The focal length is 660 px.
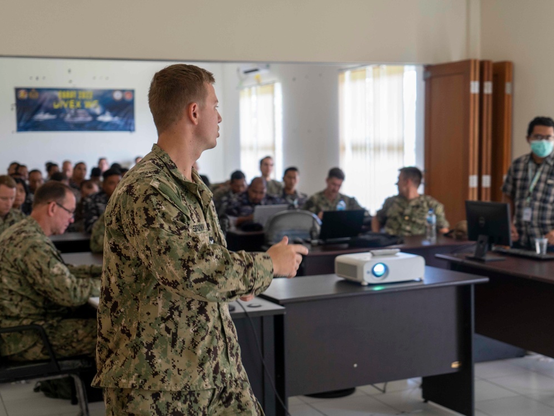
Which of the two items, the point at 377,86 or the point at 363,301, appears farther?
the point at 377,86

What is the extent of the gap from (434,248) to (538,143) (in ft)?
3.43

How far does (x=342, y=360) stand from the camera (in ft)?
10.2

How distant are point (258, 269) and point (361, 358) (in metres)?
1.82

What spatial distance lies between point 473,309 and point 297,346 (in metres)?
1.02

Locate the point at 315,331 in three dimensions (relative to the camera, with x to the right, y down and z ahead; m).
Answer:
(0.18, 0.57, 3.04)

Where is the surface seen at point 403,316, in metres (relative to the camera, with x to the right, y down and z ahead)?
(0.62, 0.53, 3.23)

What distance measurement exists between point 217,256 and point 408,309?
2004 mm

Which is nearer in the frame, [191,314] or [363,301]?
[191,314]

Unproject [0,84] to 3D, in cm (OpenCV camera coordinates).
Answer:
(-511, -229, 1217)

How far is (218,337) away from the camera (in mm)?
1597

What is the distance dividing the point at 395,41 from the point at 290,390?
4.50 m

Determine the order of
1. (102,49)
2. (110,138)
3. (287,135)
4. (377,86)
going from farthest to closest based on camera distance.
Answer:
1. (110,138)
2. (287,135)
3. (377,86)
4. (102,49)

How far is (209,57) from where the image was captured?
5887mm

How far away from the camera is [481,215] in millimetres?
3983

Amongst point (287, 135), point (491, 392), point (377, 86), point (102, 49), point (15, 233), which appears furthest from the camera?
point (287, 135)

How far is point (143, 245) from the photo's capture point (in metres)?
1.42

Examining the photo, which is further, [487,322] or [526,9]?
[526,9]

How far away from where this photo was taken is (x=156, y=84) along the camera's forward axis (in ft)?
5.13

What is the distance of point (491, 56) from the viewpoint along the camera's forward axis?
6681 mm

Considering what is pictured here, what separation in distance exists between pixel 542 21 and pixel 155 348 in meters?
5.60

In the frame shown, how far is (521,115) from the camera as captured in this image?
6.34 m

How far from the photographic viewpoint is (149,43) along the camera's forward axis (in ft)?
18.7
